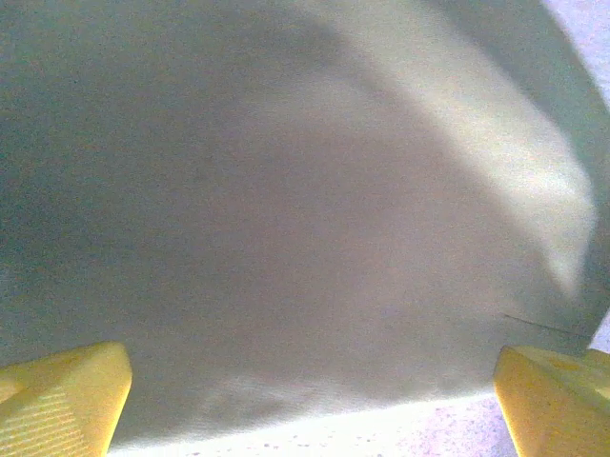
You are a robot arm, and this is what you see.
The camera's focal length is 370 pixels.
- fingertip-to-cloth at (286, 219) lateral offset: 0.4 inches to the left.
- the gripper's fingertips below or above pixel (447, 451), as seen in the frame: Above.
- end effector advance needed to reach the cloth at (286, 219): 2.8 inches.
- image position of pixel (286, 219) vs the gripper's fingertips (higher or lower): Higher.
